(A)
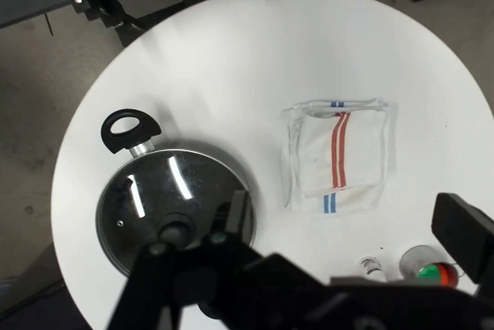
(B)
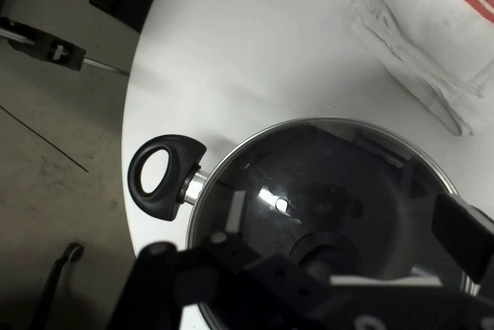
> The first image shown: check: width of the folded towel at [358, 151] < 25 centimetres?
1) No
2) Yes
2
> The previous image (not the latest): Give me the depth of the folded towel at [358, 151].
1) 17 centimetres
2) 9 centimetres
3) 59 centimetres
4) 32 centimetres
3
